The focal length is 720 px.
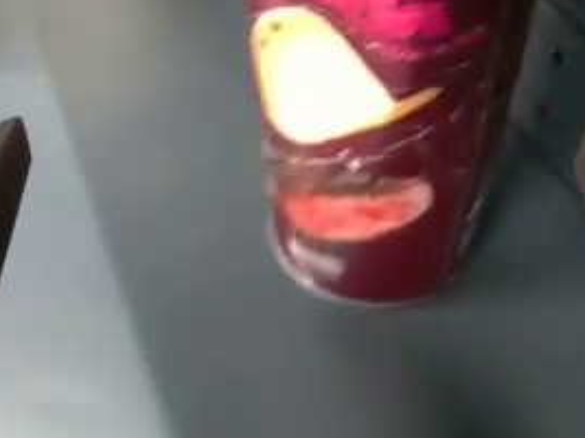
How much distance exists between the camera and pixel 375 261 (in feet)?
0.698

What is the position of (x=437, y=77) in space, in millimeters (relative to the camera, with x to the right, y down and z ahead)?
(31, -31, 155)

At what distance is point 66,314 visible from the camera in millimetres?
245

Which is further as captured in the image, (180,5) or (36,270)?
(180,5)

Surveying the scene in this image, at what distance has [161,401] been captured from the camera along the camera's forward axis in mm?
228

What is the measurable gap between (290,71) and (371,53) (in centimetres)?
2.3

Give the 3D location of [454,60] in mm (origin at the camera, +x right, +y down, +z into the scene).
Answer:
(34, -34, 152)

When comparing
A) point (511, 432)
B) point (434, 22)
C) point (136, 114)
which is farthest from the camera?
point (136, 114)

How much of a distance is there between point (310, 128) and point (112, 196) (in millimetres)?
120

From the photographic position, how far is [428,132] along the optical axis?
16.9cm

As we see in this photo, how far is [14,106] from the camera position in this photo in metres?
0.295

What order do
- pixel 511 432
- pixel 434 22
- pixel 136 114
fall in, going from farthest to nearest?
pixel 136 114 > pixel 511 432 > pixel 434 22

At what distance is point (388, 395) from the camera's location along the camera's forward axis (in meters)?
0.228

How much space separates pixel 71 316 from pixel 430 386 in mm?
121

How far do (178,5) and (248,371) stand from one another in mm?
182

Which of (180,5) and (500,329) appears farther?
(180,5)

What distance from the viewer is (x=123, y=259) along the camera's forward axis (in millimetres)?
256

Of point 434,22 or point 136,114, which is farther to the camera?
point 136,114

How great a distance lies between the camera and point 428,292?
0.237 meters

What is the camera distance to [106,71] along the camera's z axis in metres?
0.305

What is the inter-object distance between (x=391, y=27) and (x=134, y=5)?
218 mm

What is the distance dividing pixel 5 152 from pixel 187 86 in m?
0.195

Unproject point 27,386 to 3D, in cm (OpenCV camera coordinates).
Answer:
(-8.6, 5.4, 23.1)
